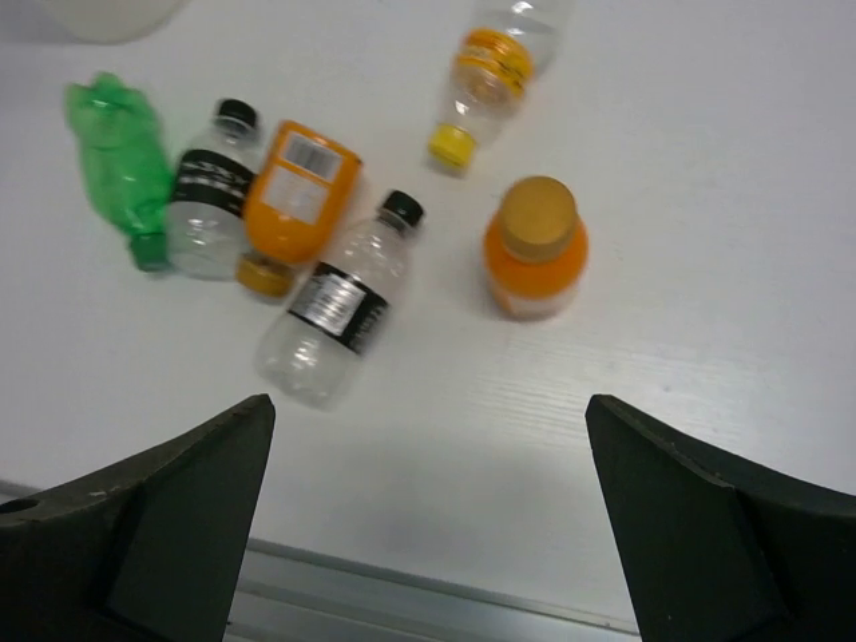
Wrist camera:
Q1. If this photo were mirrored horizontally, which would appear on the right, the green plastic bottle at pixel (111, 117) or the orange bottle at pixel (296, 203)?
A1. the green plastic bottle

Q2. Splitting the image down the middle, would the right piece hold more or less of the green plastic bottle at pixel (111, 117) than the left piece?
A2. less

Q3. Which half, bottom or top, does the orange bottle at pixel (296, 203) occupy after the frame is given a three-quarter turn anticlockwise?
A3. top

